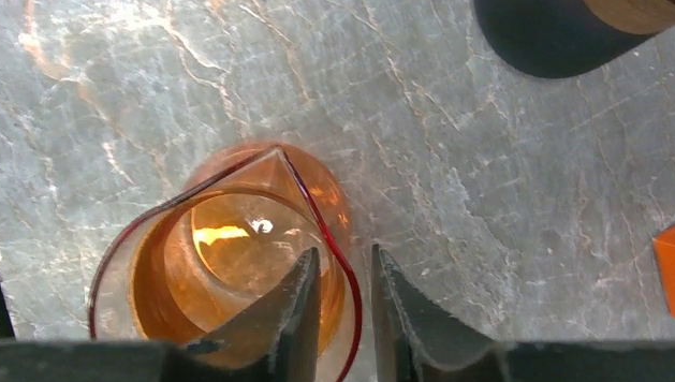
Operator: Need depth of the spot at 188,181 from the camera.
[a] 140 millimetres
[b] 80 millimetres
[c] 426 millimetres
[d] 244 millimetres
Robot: d
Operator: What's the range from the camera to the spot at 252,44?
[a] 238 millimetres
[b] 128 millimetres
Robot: a
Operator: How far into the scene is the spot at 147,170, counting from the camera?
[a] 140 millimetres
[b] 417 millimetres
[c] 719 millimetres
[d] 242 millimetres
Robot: d
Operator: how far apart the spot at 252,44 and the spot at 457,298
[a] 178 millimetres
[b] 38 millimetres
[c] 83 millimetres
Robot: a
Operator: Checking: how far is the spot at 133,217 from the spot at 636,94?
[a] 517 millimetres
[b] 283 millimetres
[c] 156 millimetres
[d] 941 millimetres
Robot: b
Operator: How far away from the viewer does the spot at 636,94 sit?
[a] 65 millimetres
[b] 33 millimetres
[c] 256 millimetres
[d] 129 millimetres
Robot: c
